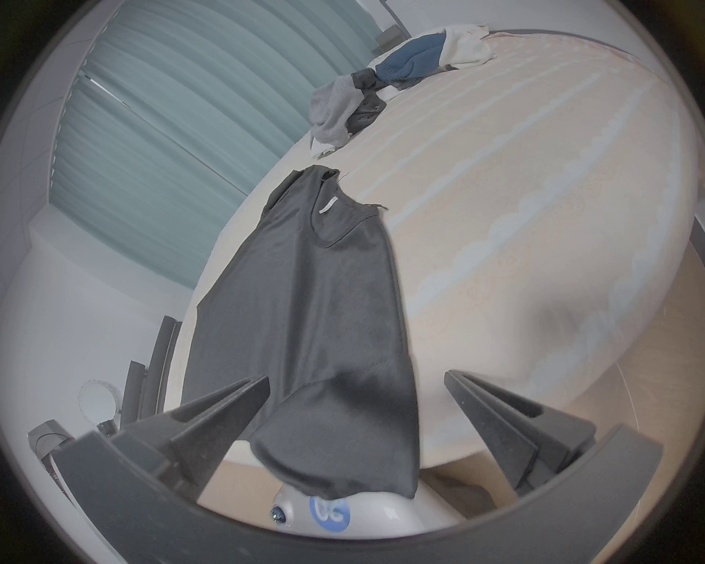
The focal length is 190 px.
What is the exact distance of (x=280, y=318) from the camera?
20.1 centimetres

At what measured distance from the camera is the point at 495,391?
0.190ft

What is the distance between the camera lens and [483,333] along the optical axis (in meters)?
0.085

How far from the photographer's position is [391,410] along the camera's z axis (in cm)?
9.4

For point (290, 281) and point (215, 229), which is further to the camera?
point (215, 229)

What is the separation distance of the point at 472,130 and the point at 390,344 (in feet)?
0.763

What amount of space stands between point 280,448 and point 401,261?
18.6 centimetres

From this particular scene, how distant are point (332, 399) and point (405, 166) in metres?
0.236

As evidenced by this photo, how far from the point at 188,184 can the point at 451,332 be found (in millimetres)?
2054

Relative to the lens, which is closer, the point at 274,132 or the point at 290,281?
the point at 290,281

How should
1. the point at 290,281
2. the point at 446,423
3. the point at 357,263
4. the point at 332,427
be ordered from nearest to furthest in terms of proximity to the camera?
the point at 446,423 → the point at 332,427 → the point at 357,263 → the point at 290,281

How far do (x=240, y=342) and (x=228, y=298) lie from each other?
0.165 meters

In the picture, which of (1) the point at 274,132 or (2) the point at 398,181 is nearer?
(2) the point at 398,181

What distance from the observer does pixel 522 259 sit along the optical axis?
0.275 feet

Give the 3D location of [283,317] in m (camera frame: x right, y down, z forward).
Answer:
(-0.076, 0.038, 0.199)

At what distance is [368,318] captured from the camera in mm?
133

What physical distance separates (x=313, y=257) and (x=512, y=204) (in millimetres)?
192

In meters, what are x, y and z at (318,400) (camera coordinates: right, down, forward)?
(-0.025, 0.086, 0.125)

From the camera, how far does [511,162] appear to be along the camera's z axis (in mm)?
108

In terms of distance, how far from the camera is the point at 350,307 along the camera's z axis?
148 millimetres

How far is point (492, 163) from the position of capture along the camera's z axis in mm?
120

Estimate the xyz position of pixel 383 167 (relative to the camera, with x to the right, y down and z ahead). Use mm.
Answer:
(40, -145, 216)

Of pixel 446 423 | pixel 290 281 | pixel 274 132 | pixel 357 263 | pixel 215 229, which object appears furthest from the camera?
pixel 215 229
